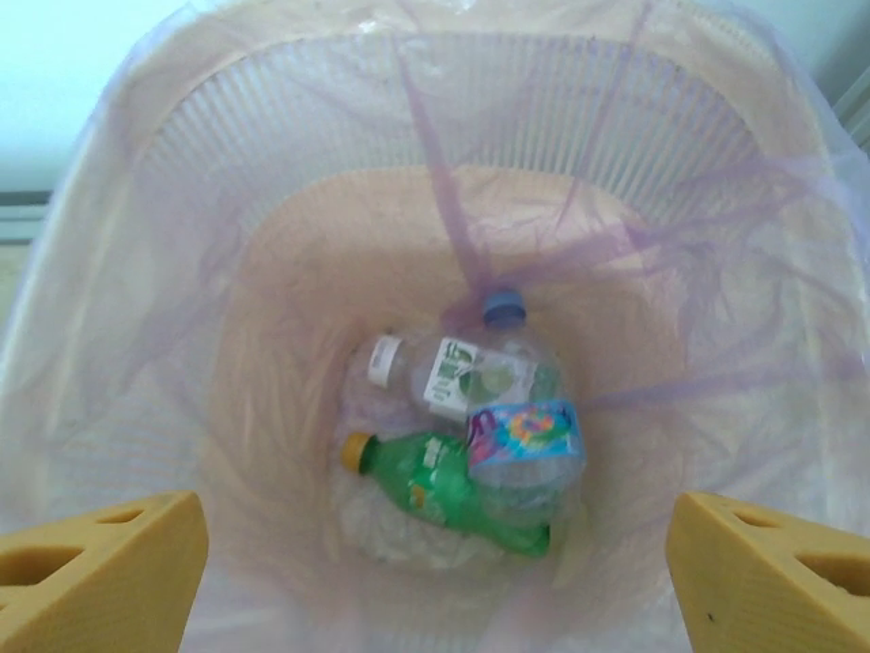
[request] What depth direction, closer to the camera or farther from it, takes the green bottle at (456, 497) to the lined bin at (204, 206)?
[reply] closer
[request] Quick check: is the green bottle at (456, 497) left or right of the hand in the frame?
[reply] right
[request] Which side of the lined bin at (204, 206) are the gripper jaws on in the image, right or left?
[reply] right
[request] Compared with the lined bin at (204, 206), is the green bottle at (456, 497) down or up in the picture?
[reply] down
